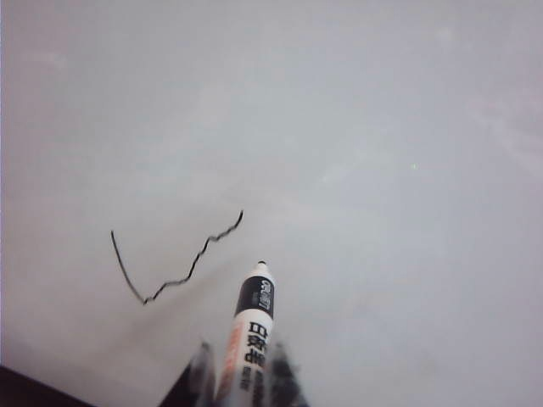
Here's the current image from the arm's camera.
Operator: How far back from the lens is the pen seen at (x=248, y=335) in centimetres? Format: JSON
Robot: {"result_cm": 11.4}
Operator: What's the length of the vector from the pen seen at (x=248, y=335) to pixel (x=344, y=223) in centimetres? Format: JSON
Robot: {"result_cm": 13.1}
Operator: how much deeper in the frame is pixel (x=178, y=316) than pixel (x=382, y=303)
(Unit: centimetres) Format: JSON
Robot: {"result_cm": 7.1}
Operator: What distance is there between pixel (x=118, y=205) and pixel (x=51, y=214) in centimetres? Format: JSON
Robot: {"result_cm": 7.5}
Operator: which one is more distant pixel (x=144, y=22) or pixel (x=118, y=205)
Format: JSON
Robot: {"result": "pixel (x=118, y=205)"}
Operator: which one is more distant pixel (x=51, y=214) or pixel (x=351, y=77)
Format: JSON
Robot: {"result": "pixel (x=51, y=214)"}
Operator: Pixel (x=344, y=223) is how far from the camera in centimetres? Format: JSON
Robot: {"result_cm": 23.3}
